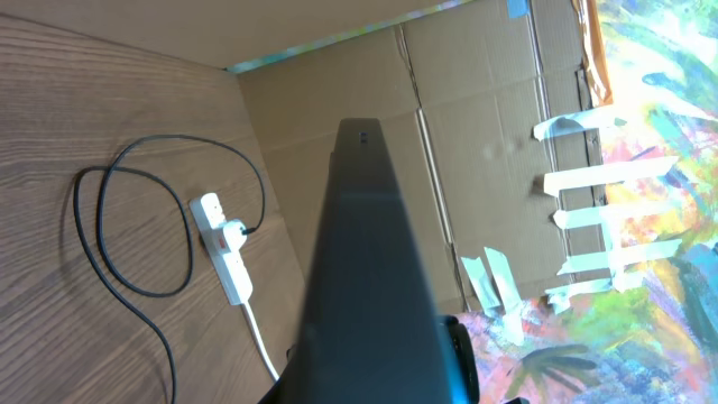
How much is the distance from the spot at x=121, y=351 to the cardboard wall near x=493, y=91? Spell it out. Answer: Ninety centimetres
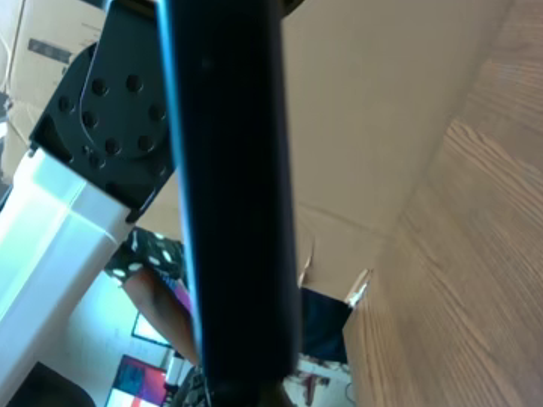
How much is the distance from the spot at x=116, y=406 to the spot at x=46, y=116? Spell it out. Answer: Four hundred centimetres
